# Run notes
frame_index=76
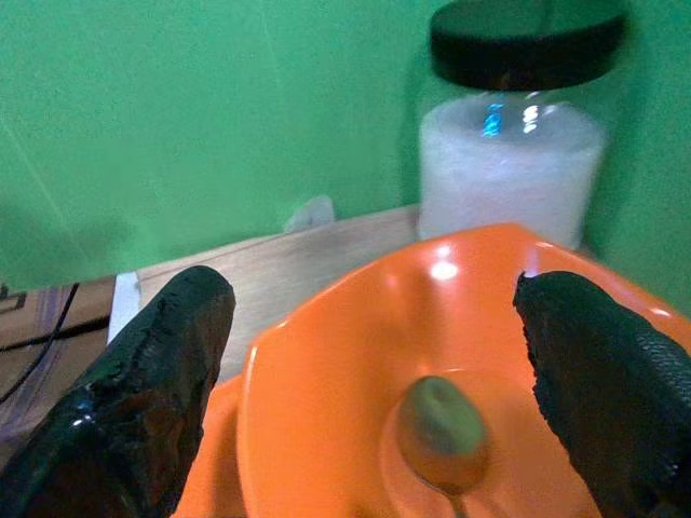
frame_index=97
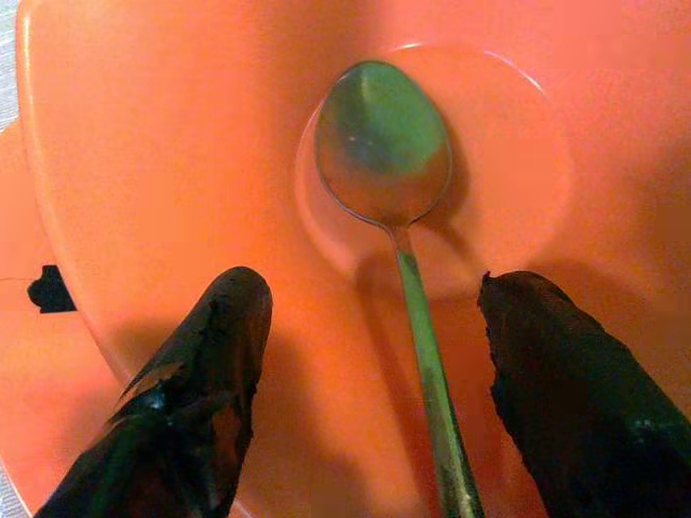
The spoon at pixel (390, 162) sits 13.3 cm from the camera.
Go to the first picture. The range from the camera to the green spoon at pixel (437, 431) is 20.6 cm.
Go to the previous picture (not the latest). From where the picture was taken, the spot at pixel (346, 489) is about 18.5 cm away.
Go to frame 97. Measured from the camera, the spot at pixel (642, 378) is 6.3 cm away.
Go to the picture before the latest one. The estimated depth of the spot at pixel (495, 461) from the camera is 19.5 cm.
